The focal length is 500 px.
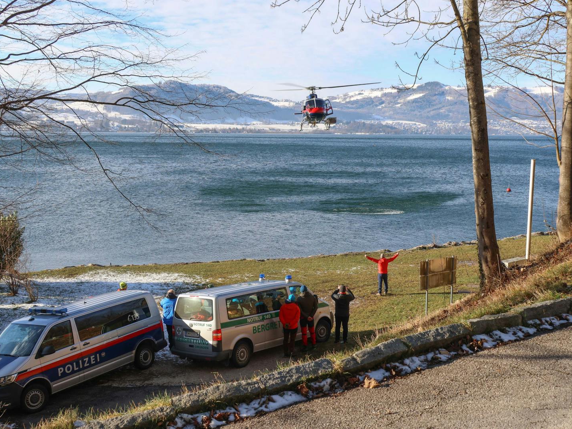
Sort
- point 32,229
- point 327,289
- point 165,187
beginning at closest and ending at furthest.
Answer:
point 327,289, point 32,229, point 165,187

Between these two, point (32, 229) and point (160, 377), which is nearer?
point (160, 377)

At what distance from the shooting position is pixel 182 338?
10.9 metres

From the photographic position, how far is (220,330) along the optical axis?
10.3 metres

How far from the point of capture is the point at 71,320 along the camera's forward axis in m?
9.79

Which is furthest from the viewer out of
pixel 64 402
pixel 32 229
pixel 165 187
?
pixel 165 187

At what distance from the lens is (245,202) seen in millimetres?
53162

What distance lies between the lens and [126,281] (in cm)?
2049

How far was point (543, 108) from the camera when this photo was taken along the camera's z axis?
15184 mm

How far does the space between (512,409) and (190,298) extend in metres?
7.16

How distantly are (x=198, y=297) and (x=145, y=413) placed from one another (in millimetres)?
5592

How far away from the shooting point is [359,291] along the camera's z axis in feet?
58.1

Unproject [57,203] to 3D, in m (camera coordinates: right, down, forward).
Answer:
(-22.98, -1.12, 49.92)

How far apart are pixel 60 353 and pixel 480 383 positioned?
749 centimetres

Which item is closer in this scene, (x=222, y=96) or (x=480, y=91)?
(x=222, y=96)

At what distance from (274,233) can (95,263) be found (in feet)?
43.1

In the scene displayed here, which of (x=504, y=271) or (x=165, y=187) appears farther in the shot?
(x=165, y=187)

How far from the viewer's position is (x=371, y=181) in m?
74.3

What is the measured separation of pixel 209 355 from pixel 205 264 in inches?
630

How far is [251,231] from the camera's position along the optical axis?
125 feet

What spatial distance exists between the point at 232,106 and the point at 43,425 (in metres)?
4.66

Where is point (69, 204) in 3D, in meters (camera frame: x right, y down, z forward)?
(-21.71, -1.00, 49.88)

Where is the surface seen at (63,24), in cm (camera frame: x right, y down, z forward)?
(-299, -255, 667)
